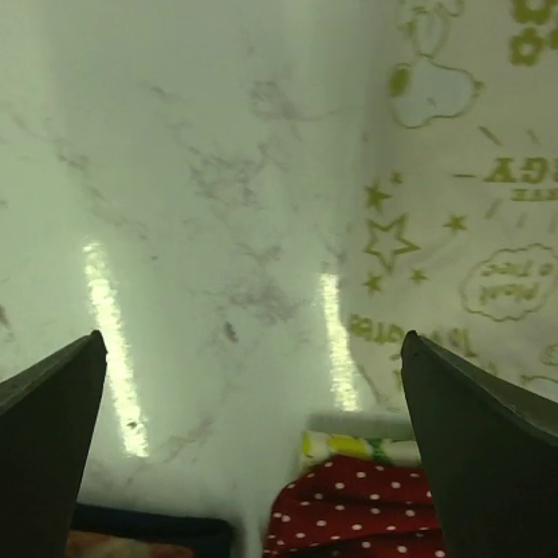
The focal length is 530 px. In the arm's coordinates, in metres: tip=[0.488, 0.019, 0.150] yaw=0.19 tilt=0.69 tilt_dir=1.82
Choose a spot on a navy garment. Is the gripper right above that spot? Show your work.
Navy garment: pixel (204, 535)
Going straight down, the gripper lands at: (266, 270)
Gap right in the image ≈ -0.037 m
Gap up in the image ≈ -0.157 m
Image right, in the arm's axes = (cos(yaw), sin(yaw)) = (cos(0.19), sin(0.19)) = (0.982, 0.189)
Image up, in the arm's axes = (-sin(yaw), cos(yaw)) = (-0.189, 0.982)
Move = gap right × image right + gap up × image up = -0.037 × (0.982, 0.189) + (-0.157) × (-0.189, 0.982) = (-0.007, -0.161) m
New position = tip + move = (0.488, 0.019) + (-0.007, -0.161) = (0.481, -0.142) m
Length of the move = √((-0.007)² + (-0.161)²) = 0.161 m
Lined up (within 0.02 m)? 0.161 ≥ 0.02, so no
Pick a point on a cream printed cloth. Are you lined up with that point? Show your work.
Cream printed cloth: pixel (521, 234)
Going straight down, the gripper lands at: (266, 270)
Gap right in the image ≈ 0.116 m
Gap up in the image ≈ 0.021 m
Image right, in the arm's axes = (cos(yaw), sin(yaw)) = (cos(0.19), sin(0.19)) = (0.982, 0.189)
Image up, in the arm's axes = (-sin(yaw), cos(yaw)) = (-0.189, 0.982)
Move = gap right × image right + gap up × image up = 0.116 × (0.982, 0.189) + 0.021 × (-0.189, 0.982) = (0.110, 0.043) m
New position = tip + move = (0.488, 0.019) + (0.110, 0.043) = (0.598, 0.062) m
Length of the move = √(0.110² + 0.043²) = 0.118 m
Lined up (within 0.02 m)? 0.118 ≥ 0.02, so no
